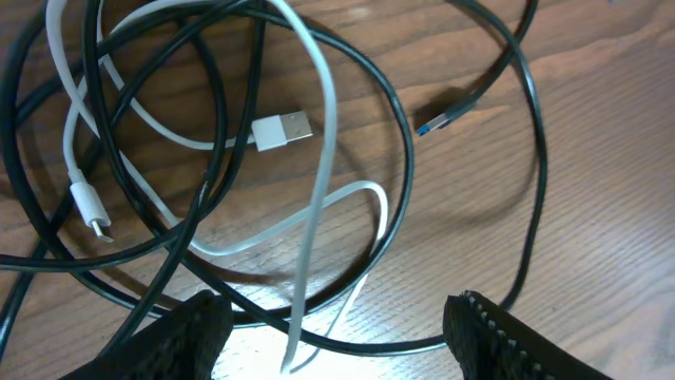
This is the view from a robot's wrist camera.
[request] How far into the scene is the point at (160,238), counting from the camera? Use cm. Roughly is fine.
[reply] 14 cm.
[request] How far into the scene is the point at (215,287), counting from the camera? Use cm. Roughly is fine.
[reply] 15 cm.
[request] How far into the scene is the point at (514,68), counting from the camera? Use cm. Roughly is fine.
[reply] 20 cm.
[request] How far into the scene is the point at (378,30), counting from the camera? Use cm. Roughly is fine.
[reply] 17 cm.
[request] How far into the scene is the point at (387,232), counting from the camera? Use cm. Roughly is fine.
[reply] 17 cm.
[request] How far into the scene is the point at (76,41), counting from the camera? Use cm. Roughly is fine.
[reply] 13 cm.
